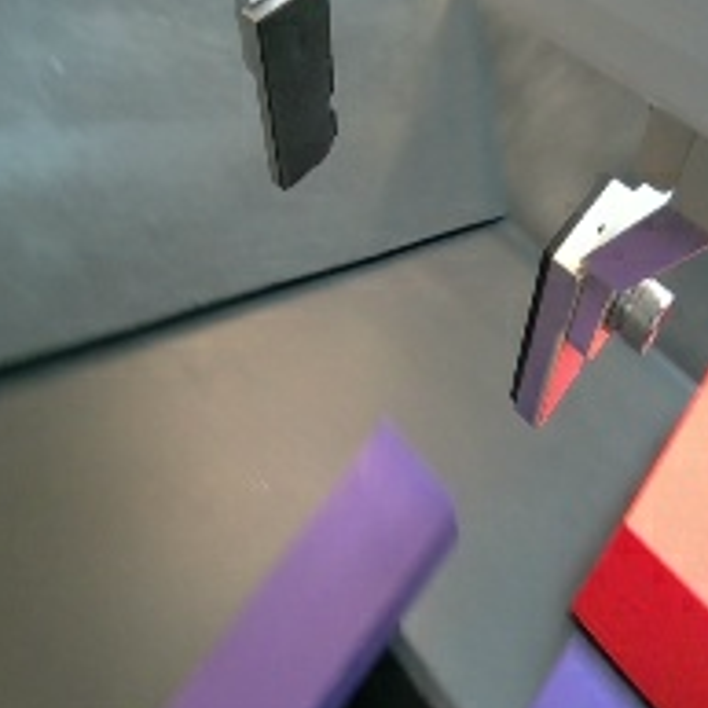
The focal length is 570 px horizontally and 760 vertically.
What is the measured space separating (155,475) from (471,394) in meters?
0.204

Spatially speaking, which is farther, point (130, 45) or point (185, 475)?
point (130, 45)

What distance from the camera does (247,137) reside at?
366 millimetres

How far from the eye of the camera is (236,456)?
0.912ft

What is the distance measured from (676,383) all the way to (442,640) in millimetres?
346

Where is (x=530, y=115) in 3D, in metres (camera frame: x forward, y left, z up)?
(0.558, -0.173, 0.175)

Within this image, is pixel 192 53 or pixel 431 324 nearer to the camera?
pixel 192 53

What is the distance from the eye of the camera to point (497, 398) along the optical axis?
0.380m

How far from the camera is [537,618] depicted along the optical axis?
0.272 m

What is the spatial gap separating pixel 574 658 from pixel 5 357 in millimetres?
249

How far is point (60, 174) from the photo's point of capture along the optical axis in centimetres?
28.6

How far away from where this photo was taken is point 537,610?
10.82 inches

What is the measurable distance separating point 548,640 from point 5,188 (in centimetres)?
29.8

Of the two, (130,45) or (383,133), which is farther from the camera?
(383,133)

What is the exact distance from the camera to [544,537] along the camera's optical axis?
310mm

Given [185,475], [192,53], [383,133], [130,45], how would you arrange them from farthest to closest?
1. [383,133]
2. [192,53]
3. [130,45]
4. [185,475]

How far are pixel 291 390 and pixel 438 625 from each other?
0.411 feet

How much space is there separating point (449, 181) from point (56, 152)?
0.330 metres

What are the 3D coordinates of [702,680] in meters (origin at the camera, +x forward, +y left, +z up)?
(0.238, -0.152, -0.107)

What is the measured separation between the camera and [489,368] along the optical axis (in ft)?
1.314

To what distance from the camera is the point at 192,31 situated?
1.144 ft

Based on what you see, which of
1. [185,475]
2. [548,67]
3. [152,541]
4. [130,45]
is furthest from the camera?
[548,67]

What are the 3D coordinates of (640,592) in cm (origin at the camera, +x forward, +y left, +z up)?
(25.0, -13.0, -8.1)
